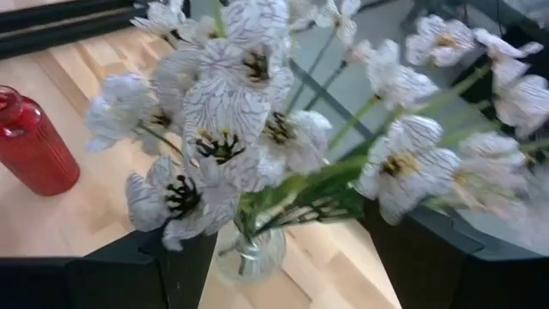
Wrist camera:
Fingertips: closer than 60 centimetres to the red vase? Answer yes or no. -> yes
